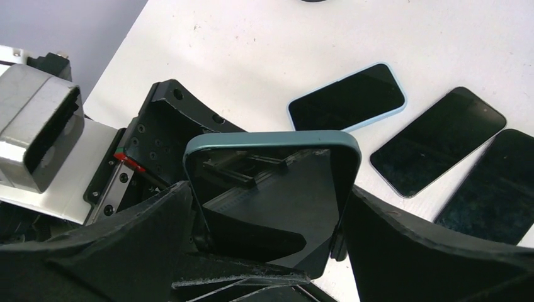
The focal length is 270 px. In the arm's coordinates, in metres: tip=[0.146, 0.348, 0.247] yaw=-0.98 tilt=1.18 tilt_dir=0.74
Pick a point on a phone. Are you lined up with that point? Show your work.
Phone: at (460, 122)
Where the gripper would land if lowered vertically: (328, 210)
Error right in the picture ≈ 0.166 m
Error up in the picture ≈ 0.100 m
Picture right, in the arm's axes = (cos(yaw), sin(yaw)) = (cos(-0.98), sin(-0.98)) = (0.557, -0.830)
Picture up, in the arm's axes = (-sin(yaw), cos(yaw)) = (0.830, 0.557)
Move = error right × picture right + error up × picture up = 0.166 × (0.557, -0.830) + 0.100 × (0.830, 0.557) = (0.175, -0.082) m
New position = tip + move = (0.146, 0.348) + (0.175, -0.082) = (0.321, 0.266) m
Length of the move = √(0.175² + (-0.082)²) = 0.193 m
Lined up (within 0.02 m)? 0.193 ≥ 0.02, so no
